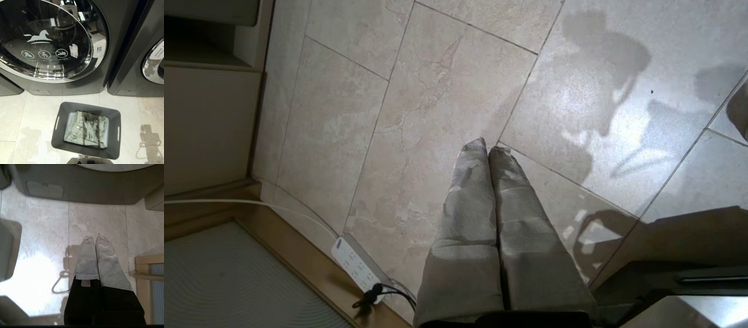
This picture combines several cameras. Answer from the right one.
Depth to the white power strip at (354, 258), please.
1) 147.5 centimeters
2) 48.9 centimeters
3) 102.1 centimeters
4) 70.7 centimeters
3)
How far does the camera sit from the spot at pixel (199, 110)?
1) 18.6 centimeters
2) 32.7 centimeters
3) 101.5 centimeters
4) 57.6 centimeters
3)
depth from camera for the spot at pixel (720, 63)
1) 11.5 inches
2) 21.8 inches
2)
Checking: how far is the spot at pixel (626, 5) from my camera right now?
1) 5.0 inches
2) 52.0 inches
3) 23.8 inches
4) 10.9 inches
3)
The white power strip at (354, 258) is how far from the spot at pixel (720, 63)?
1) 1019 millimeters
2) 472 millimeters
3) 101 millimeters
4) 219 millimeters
1)
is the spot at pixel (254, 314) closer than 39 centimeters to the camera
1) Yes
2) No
2)
